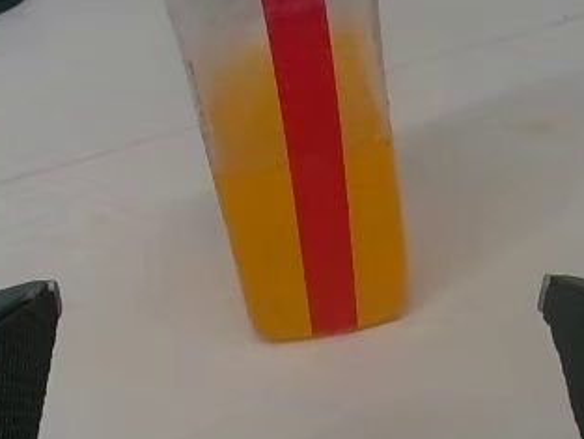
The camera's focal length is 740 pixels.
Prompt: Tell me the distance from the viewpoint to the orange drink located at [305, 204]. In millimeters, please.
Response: 165 millimeters

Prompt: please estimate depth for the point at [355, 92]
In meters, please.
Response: 0.15 meters

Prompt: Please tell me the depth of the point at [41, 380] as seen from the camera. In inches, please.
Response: 4 inches

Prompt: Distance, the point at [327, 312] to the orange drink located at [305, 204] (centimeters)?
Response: 3 centimeters

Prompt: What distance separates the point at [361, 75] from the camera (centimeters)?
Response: 15 centimeters

